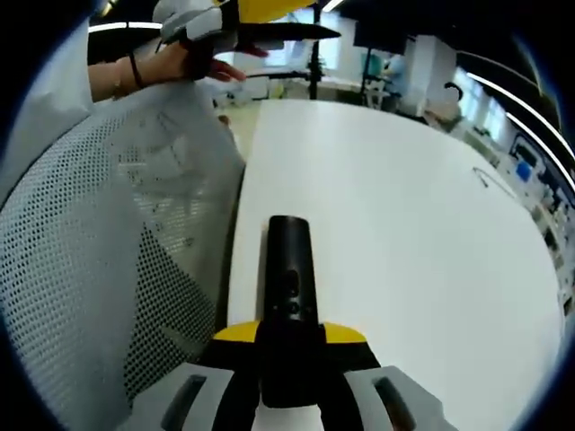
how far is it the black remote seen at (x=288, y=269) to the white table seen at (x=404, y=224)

About 6.0 inches apart.

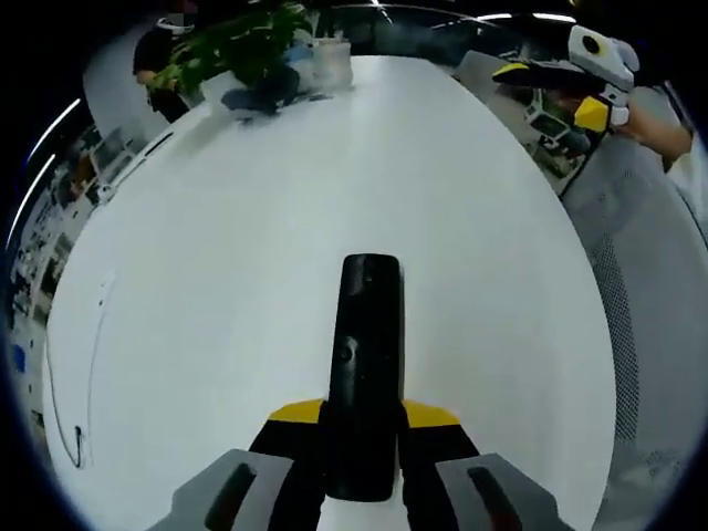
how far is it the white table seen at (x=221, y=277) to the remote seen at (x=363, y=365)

About 5.3 inches apart.

